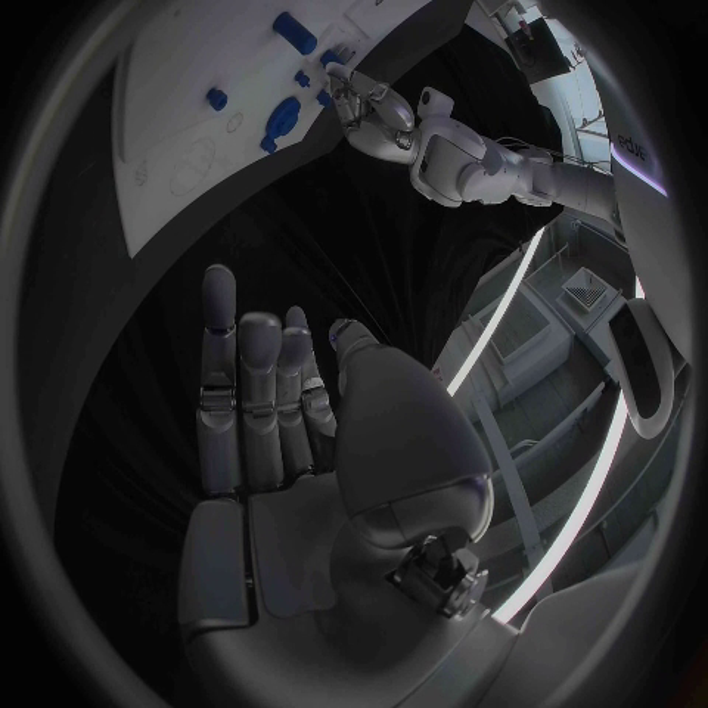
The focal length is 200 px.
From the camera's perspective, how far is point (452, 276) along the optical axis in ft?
4.115

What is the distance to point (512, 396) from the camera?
1659 millimetres

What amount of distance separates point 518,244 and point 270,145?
1.749 m

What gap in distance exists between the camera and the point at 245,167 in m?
0.250

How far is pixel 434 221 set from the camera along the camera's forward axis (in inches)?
40.13

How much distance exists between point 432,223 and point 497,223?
572 mm

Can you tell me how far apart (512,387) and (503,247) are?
1144 millimetres

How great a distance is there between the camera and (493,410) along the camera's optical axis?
1739 millimetres

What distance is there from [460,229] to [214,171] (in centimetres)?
136.5

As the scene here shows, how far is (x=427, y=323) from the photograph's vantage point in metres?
1.365

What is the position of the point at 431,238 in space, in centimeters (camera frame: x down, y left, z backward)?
(-55.4, -49.7, -106.4)

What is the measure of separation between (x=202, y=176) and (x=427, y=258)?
1.194m

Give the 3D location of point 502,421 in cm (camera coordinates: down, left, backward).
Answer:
(55.2, -155.8, -162.4)

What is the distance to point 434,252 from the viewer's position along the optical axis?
1120 mm

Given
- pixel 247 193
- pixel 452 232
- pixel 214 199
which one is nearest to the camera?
pixel 214 199

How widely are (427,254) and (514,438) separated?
5.387 ft

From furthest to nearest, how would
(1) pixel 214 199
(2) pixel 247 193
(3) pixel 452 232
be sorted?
(3) pixel 452 232
(2) pixel 247 193
(1) pixel 214 199

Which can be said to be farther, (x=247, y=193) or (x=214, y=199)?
(x=247, y=193)

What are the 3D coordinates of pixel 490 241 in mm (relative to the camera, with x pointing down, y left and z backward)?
(-659, -1040, -1159)

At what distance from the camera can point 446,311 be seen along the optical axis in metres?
1.391

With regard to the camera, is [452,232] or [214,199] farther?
[452,232]

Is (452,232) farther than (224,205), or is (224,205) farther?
(452,232)

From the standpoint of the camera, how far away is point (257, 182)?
0.345 m
